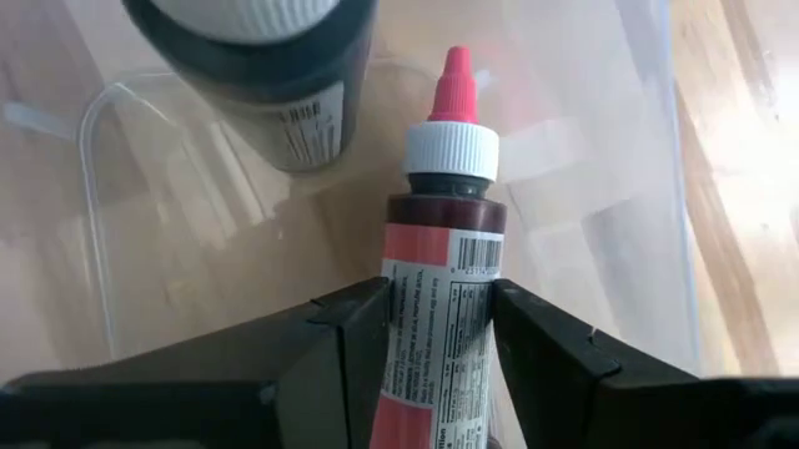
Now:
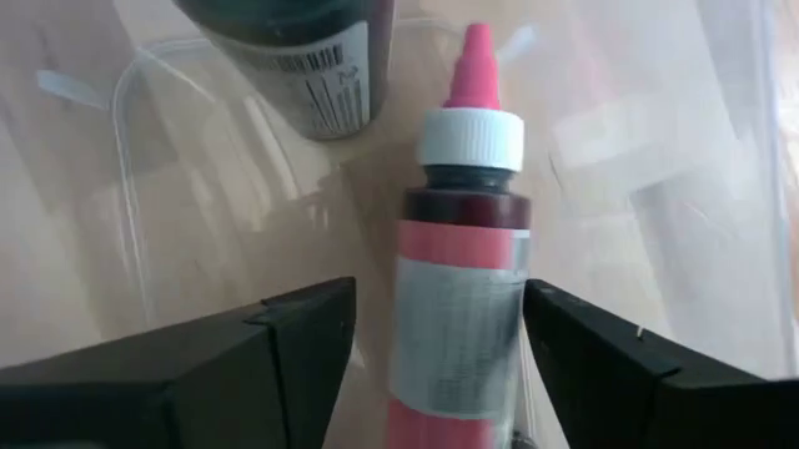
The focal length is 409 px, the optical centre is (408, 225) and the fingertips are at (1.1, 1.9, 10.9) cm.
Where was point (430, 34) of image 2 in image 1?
[396, 72]
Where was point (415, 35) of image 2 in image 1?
[382, 73]
